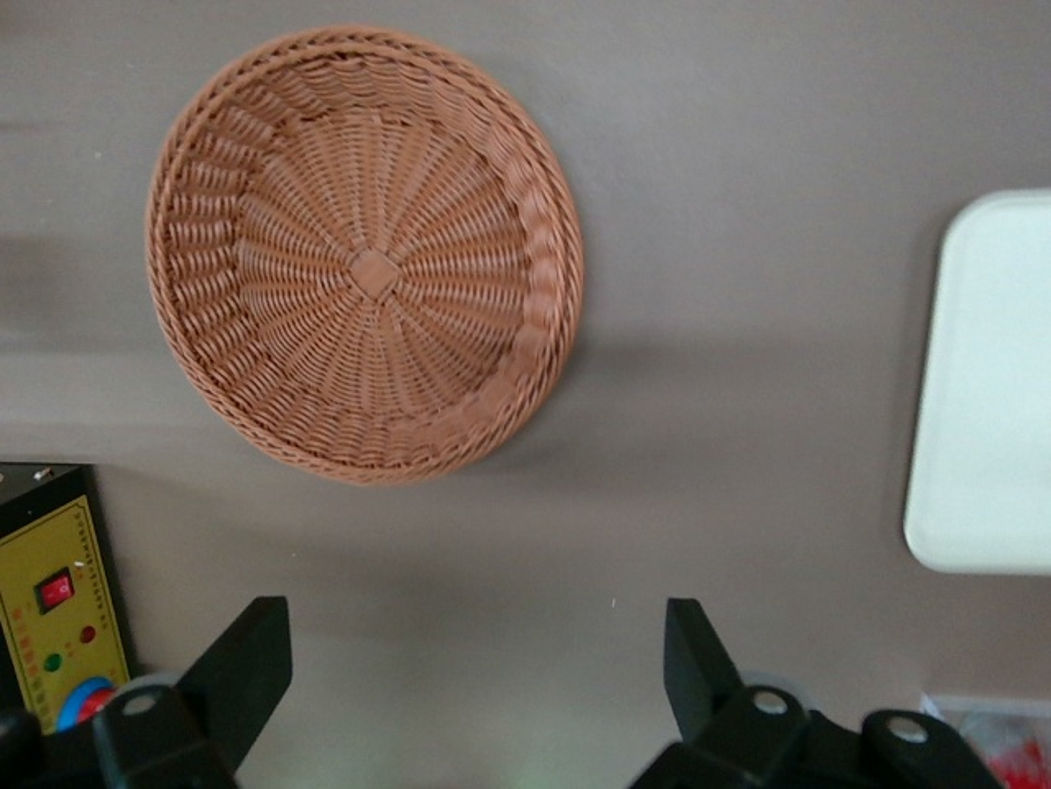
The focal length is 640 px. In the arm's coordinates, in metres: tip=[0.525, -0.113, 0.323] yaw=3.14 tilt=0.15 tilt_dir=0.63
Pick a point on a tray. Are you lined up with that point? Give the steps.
Tray: at (992, 411)
Going straight down, the gripper lands at: (560, 377)
Gap right in the image ~ 0.301 m
Gap up in the image ~ -0.031 m
Image right, in the arm's axes = (cos(yaw), sin(yaw)) = (cos(3.14), sin(3.14)) = (-1.000, 0.002)
Image up, in the arm's axes = (-sin(yaw), cos(yaw)) = (-0.002, -1.000)
Move = gap right * image right + gap up * image up = 0.301 * (-1.000, 0.002) + (-0.031) * (-0.002, -1.000) = (-0.301, 0.032) m
Target = tip + move = (0.525, -0.113) + (-0.301, 0.032) = (0.224, -0.081) m
Length of the move = sqrt((-0.301)**2 + 0.032**2) = 0.303 m
Lined up (within 0.02 m)? 0.303 >= 0.02, so no
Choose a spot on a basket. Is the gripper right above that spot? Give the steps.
Basket: at (365, 250)
Going straight down, the gripper lands at: (560, 377)
Gap right in the image ~ -0.142 m
Gap up in the image ~ 0.083 m
Image right, in the arm's axes = (cos(yaw), sin(yaw)) = (cos(3.14), sin(3.14)) = (-1.000, 0.002)
Image up, in the arm's axes = (-sin(yaw), cos(yaw)) = (-0.002, -1.000)
Move = gap right * image right + gap up * image up = -0.142 * (-1.000, 0.002) + 0.083 * (-0.002, -1.000) = (0.142, -0.083) m
Target = tip + move = (0.525, -0.113) + (0.142, -0.083) = (0.667, -0.196) m
Length of the move = sqrt(0.142**2 + (-0.083)**2) = 0.164 m
Lined up (within 0.02 m)? 0.164 >= 0.02, so no
